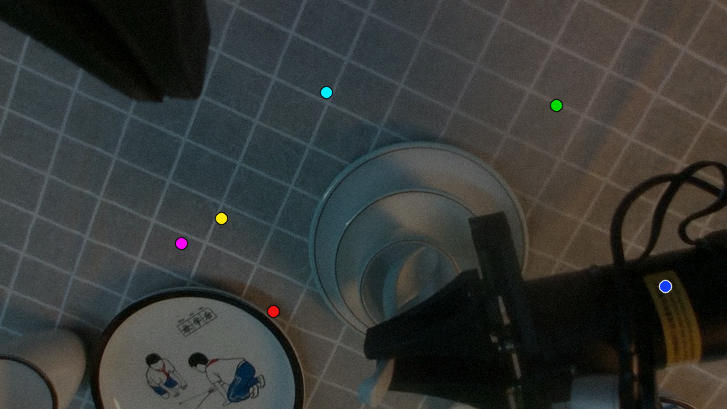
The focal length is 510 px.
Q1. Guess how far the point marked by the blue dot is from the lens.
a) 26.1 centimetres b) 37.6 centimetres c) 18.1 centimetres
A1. a

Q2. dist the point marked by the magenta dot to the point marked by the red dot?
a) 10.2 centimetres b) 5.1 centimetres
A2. a

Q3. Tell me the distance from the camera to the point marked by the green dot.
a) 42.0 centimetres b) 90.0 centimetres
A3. a

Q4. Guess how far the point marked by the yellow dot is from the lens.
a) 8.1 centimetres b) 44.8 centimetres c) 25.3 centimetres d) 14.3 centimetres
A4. b

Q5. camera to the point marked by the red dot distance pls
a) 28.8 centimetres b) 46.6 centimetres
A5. b

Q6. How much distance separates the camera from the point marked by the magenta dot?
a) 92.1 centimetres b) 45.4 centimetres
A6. b

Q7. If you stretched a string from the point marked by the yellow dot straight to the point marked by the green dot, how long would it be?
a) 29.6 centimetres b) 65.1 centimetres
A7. a

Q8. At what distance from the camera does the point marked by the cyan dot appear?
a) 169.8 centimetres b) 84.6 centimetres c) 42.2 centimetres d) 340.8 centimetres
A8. c

